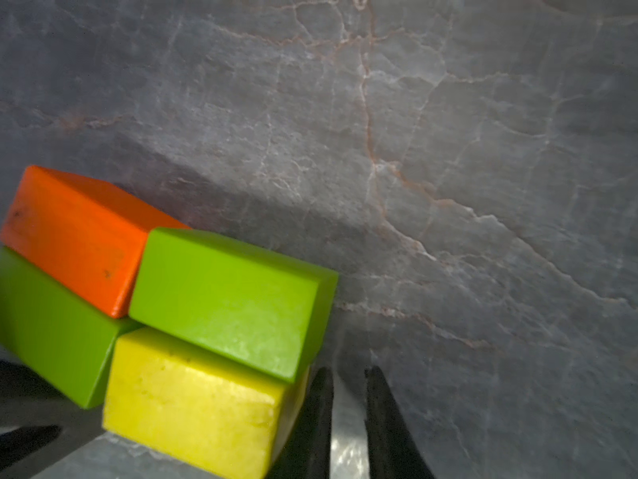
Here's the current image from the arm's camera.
Input: Which is farther away in this picture, the surface at <587, 444> or the surface at <127, 191>?
Output: surface at <127, 191>
Input: Which is farther away in this picture, the surface at <346, 383> or the surface at <166, 426>?
Output: surface at <346, 383>
Input: Which is farther away in this picture, the surface at <556, 86> or the surface at <245, 69>?
Output: surface at <245, 69>
Input: Tell me how far into the scene the surface at <395, 284> sits, measured from the camera. (in millimetres) A rough figure will do. Digits only.
Output: 103
